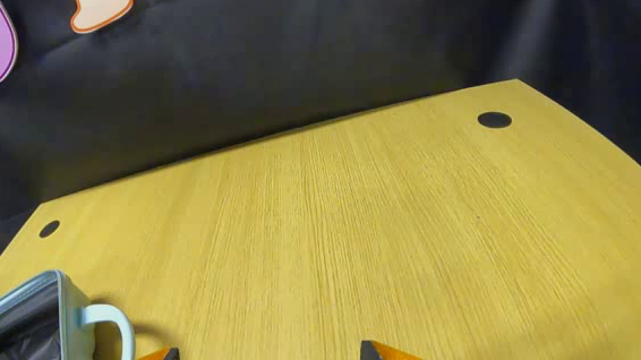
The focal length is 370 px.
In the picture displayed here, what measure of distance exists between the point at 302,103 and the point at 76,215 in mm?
494

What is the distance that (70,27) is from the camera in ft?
1.557

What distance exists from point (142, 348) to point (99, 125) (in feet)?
1.557

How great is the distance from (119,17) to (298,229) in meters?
0.491

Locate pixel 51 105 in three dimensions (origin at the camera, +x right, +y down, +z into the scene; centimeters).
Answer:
(-49.3, -16.9, 53.4)

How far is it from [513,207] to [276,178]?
33.3 cm

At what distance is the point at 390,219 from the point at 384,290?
109 mm

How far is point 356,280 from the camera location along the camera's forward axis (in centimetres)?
35.0

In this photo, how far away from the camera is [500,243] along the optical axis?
1.121ft

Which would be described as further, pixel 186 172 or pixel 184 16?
pixel 186 172

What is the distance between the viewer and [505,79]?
66.7 centimetres

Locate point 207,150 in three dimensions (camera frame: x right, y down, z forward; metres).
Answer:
(-0.207, -0.065, 0.651)

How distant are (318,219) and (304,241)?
4.2cm

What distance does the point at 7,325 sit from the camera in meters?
0.289

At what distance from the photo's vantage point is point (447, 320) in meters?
0.285

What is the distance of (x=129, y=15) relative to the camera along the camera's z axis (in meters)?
0.493

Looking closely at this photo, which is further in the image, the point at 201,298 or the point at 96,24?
the point at 96,24

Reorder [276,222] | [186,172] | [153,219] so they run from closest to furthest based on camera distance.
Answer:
1. [276,222]
2. [153,219]
3. [186,172]

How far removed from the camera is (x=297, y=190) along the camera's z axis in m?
0.504

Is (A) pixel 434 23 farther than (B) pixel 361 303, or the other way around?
(A) pixel 434 23

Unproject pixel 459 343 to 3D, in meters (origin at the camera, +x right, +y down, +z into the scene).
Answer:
(0.122, 0.150, 0.262)

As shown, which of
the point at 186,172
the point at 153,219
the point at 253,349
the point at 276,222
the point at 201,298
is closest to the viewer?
the point at 253,349

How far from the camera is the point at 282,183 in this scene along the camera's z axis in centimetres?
52.5
